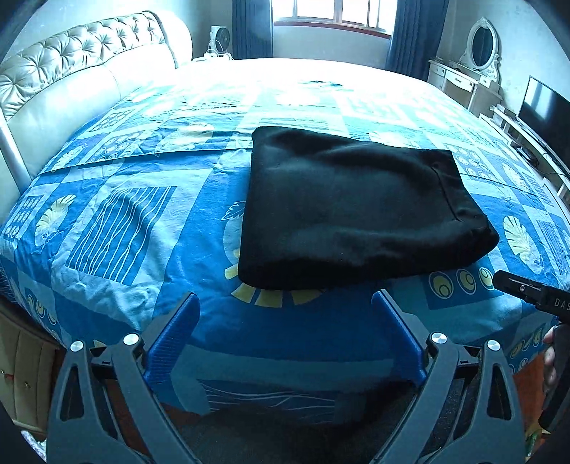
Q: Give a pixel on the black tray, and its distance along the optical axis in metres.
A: There isn't a black tray in this view.
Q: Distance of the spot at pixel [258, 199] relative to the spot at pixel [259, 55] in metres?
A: approximately 3.026 meters
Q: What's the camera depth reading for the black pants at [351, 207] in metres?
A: approximately 0.202 meters
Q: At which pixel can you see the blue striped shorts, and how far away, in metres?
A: I can't see the blue striped shorts here.
